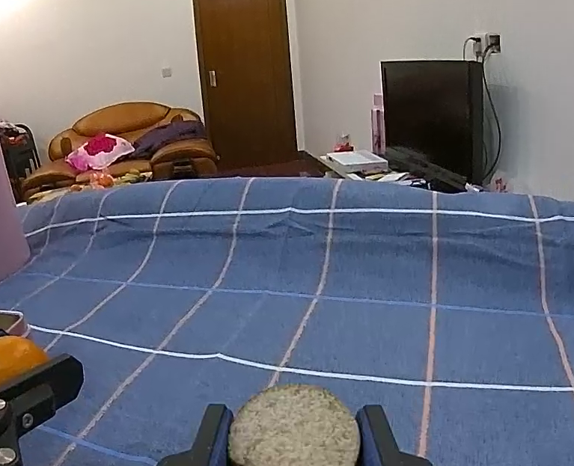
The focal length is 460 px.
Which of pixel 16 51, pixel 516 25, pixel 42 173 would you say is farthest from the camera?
pixel 16 51

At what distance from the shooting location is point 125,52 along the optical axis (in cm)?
391.8

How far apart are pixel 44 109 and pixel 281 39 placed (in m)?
2.35

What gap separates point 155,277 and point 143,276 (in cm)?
1.3

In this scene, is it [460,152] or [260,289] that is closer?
[260,289]

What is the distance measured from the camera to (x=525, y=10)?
1.25 meters

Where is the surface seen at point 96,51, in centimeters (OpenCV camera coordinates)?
(-177.0, -175.7, 384.5)

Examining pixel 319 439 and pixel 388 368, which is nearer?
pixel 319 439

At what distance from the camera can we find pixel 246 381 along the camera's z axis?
25.9 centimetres

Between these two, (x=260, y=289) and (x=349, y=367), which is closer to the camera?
(x=349, y=367)

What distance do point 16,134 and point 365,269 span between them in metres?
4.17

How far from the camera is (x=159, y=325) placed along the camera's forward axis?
328 mm

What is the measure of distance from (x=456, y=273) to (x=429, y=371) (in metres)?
0.12

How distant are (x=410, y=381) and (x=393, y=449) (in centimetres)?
16.7

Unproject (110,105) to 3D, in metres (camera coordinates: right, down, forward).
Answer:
(-1.632, -1.229, 3.979)

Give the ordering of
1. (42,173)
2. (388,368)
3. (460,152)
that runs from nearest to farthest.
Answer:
1. (388,368)
2. (460,152)
3. (42,173)

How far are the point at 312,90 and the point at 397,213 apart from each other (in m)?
3.83

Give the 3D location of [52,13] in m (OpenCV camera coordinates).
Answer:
(-2.192, -2.169, 3.624)

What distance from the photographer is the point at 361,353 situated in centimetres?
27.6

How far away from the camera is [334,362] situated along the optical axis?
0.887ft

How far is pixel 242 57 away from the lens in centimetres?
421.1

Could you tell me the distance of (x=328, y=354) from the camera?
279 millimetres

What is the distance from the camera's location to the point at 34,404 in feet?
0.42
